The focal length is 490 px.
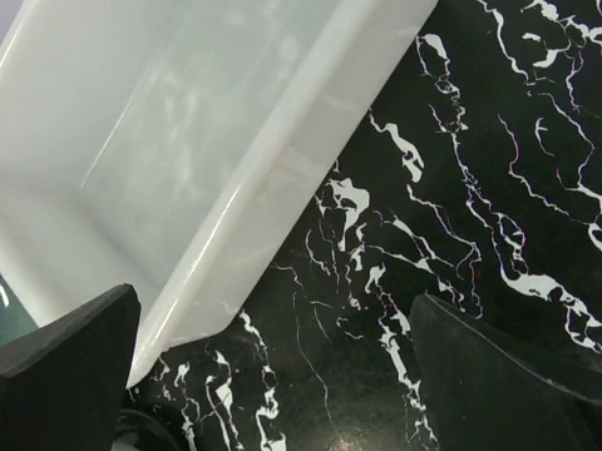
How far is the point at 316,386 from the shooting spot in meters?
0.362

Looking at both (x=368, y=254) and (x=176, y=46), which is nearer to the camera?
(x=368, y=254)

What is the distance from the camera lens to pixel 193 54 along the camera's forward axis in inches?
18.92

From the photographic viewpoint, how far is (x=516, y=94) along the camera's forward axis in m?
0.342

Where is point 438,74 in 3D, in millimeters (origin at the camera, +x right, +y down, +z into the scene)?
(100, -111, 369)

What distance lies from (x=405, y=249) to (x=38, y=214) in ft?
1.067

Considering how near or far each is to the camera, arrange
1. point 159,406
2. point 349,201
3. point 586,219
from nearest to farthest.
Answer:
point 586,219 → point 349,201 → point 159,406

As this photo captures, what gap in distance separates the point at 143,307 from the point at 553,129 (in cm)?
32.6

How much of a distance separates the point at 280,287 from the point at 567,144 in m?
0.223

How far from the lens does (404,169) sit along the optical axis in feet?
1.200

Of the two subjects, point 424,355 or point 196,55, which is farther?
point 196,55

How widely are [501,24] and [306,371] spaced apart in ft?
0.941

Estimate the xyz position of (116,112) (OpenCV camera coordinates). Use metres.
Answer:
(-0.191, -0.117, 0.500)

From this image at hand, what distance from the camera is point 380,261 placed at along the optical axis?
0.360m

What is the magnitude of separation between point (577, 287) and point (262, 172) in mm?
202

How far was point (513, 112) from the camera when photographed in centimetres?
34.0

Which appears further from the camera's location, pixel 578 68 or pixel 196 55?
pixel 196 55

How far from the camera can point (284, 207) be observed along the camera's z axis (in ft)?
1.142

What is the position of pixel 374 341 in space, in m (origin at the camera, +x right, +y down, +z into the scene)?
(0.052, 0.083, 0.350)

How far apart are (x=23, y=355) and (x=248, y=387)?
314 millimetres

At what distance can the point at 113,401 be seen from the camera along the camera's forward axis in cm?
12.6

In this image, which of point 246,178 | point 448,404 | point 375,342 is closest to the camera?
point 448,404

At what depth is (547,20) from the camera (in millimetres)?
342
